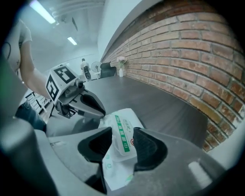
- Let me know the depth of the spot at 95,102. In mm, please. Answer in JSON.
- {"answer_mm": 182}
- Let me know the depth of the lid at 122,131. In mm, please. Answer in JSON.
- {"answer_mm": 125}
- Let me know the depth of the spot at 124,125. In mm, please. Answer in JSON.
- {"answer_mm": 139}
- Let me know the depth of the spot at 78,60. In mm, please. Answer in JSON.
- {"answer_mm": 2755}
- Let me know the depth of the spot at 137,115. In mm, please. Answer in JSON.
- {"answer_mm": 223}
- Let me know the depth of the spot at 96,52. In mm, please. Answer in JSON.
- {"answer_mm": 3033}
